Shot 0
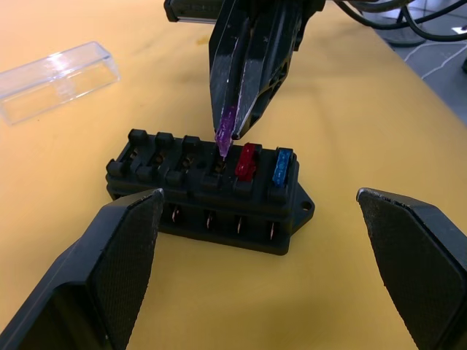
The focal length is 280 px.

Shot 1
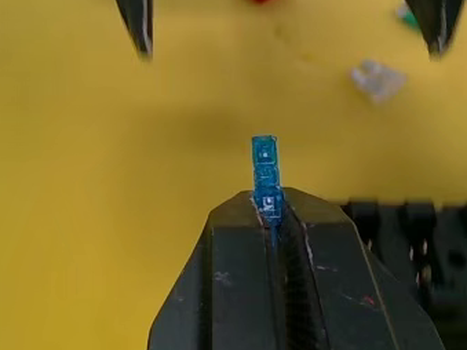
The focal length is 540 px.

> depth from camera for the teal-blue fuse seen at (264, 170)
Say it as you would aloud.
Four inches.
